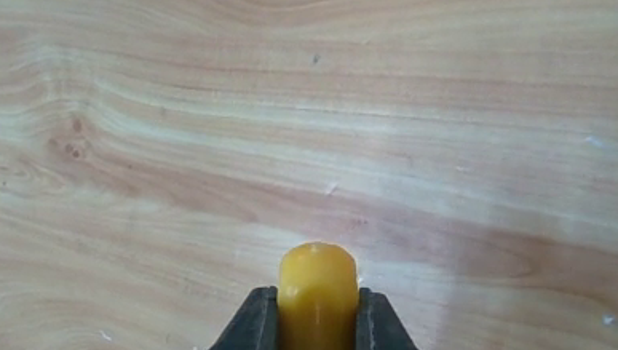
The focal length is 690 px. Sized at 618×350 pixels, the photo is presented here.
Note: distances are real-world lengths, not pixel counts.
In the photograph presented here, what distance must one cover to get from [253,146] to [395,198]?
5.5cm

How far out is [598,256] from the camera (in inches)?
6.07

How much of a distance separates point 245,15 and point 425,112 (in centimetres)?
7.3

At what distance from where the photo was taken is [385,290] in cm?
18.9

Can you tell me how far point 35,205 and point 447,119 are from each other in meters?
0.201

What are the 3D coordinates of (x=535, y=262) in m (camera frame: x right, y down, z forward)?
(0.055, 0.021, 0.163)

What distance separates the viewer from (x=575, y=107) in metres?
0.158

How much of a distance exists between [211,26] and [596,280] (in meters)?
0.144

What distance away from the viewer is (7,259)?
12.46 inches

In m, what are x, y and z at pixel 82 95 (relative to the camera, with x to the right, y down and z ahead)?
(-0.091, -0.031, 0.278)

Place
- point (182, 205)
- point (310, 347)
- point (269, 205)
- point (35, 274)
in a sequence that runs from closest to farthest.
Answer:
point (310, 347), point (269, 205), point (182, 205), point (35, 274)

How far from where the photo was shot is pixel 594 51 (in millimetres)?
156

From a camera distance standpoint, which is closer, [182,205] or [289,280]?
[289,280]

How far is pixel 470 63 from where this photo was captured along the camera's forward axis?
174mm

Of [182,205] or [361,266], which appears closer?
[361,266]

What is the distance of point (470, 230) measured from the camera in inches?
6.84

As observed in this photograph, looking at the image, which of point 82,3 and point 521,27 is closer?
point 521,27

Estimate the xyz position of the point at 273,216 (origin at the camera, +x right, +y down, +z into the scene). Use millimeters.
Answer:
(-11, 13, 215)

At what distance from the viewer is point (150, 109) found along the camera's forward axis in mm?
252

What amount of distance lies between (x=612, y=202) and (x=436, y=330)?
0.056 meters

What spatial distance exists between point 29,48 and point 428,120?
198 millimetres

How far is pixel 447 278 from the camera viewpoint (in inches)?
6.98

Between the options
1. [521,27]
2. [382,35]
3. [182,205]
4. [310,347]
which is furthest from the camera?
[182,205]
